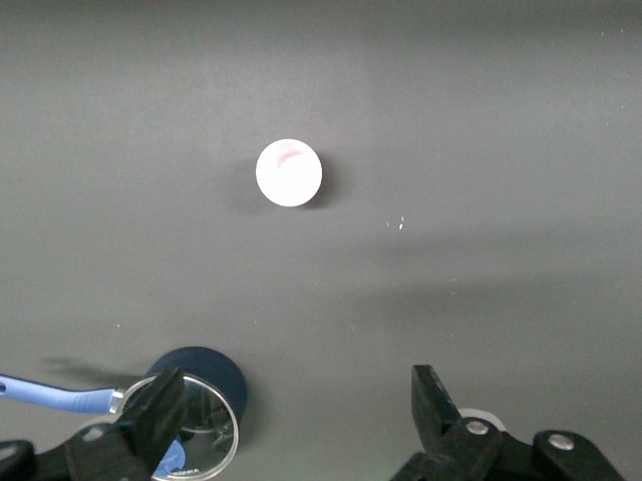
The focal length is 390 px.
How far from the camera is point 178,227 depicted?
550 mm

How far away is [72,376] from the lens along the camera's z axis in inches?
23.89

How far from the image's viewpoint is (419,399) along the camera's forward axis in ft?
0.456

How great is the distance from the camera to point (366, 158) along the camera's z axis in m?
0.521

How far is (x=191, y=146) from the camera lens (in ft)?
1.719

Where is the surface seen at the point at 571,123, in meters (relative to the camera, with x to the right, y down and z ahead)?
(0.322, -0.158, 0.502)

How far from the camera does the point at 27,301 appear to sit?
1.907 ft

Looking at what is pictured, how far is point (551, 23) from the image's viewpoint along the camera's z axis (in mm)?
476

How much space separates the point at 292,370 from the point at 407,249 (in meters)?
0.254

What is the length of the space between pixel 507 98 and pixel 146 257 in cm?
53.7

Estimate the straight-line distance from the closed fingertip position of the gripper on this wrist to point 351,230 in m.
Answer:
0.392

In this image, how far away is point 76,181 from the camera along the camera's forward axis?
53.9cm

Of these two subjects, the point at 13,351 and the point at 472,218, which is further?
the point at 13,351

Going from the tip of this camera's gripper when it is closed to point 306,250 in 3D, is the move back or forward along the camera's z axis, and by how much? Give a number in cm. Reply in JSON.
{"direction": "forward", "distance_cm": 38.8}

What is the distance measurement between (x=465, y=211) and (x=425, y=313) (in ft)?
0.513

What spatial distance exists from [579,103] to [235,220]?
479 mm

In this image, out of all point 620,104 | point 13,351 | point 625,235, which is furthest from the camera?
point 13,351

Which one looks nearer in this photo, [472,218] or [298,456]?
[472,218]

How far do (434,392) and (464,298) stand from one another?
468 mm

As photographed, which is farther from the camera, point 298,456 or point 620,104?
point 298,456

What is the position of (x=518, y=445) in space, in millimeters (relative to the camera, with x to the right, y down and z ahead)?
(53, 55, 105)

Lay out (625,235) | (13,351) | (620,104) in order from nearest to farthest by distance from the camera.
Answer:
(620,104) < (625,235) < (13,351)

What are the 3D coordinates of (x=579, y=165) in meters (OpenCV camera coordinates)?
(0.340, -0.105, 0.514)

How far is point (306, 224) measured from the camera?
21.43 inches

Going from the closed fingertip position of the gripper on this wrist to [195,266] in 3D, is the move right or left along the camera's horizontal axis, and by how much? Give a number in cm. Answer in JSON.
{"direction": "left", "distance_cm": 17.6}

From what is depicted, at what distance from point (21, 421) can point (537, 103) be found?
0.907 metres

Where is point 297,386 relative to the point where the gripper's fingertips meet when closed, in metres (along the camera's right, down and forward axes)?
(-0.031, 0.157, 0.436)
